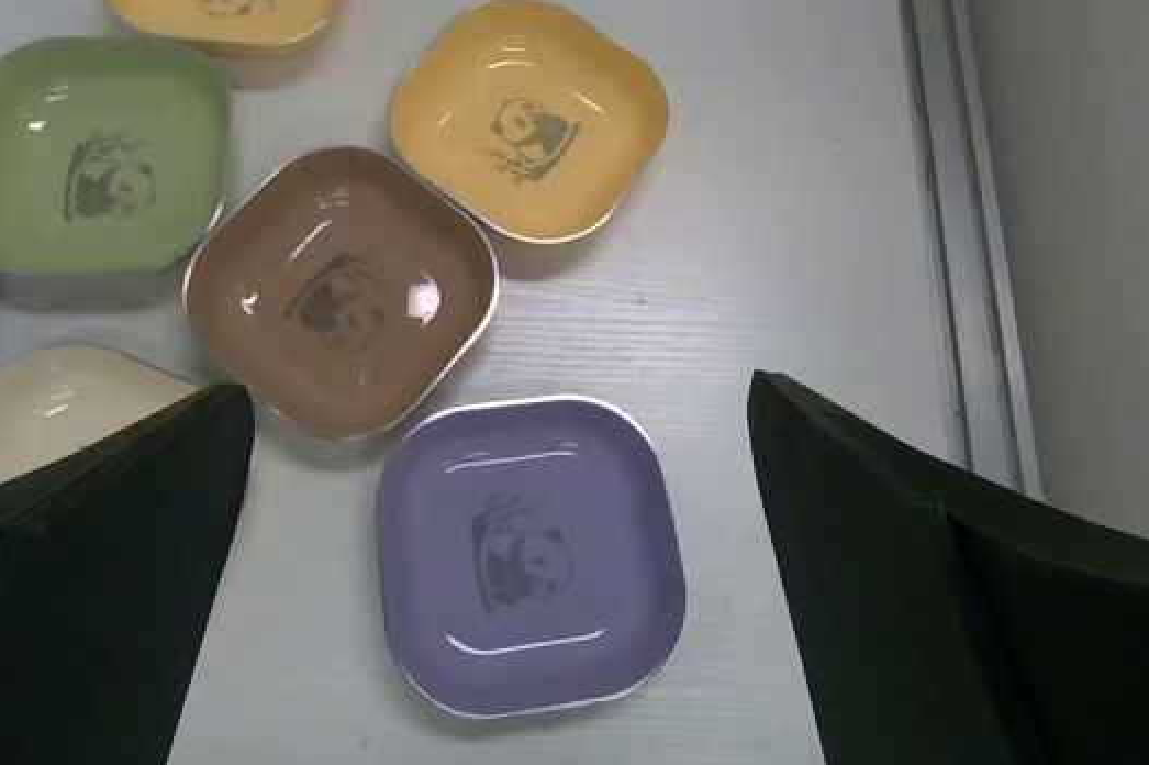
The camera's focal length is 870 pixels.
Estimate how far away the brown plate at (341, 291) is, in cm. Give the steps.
Physical size ≈ 14.1 cm
Edges: (246, 200), (440, 375)
Apparent size = √((440 − 246)² + (375 − 200)²) = 261 px
Depth = focal length × physical size / apparent size = 870 × 14.1 / 261 = 47.0 cm
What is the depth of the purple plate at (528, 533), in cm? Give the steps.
Physical size ≈ 14.3 cm
Edges: (508, 403), (548, 708)
Apparent size = √((548 − 508)² + (708 − 403)²) = 308 px
Depth = focal length × physical size / apparent size = 870 × 14.3 / 308 = 40.4 cm
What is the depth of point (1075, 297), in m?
0.508
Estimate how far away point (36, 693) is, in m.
0.084
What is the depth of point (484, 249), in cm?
46.5
